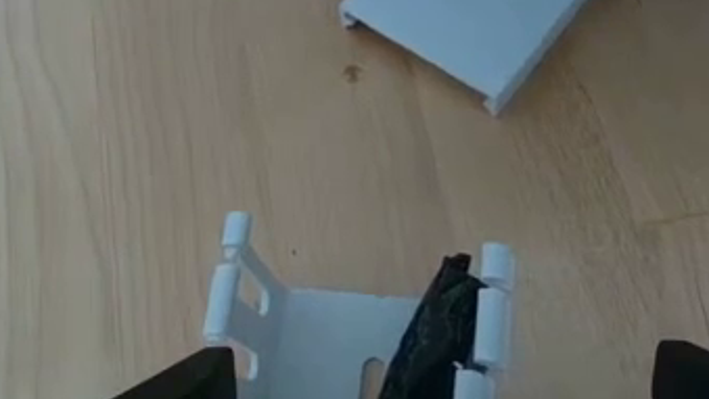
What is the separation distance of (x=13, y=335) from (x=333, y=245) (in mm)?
83

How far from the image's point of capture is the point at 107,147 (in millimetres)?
187

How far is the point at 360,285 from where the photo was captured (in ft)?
0.536

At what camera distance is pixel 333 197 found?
0.173 meters

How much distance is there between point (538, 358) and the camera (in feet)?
0.497

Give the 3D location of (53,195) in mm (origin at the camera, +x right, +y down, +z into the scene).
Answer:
(-80, -1, 184)

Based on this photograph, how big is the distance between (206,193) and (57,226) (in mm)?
40

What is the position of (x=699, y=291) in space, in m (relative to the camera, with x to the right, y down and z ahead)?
(0.080, 0.021, 0.153)

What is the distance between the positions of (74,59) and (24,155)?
32 mm

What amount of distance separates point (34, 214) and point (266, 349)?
0.249 ft

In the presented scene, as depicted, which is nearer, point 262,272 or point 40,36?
point 262,272

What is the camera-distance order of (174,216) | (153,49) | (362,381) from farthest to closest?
(153,49) → (174,216) → (362,381)

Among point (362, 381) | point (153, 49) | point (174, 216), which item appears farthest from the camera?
point (153, 49)

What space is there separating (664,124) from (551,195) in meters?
0.035

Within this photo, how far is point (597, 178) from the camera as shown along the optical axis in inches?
6.58

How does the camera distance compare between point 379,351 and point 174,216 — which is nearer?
point 379,351

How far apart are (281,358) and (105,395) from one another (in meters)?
0.043

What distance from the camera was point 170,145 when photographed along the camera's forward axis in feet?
0.608

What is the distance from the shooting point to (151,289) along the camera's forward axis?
170 millimetres

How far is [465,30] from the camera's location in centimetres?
18.2

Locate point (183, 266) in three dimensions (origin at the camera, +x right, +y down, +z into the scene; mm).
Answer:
(-43, 17, 171)

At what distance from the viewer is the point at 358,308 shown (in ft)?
0.527
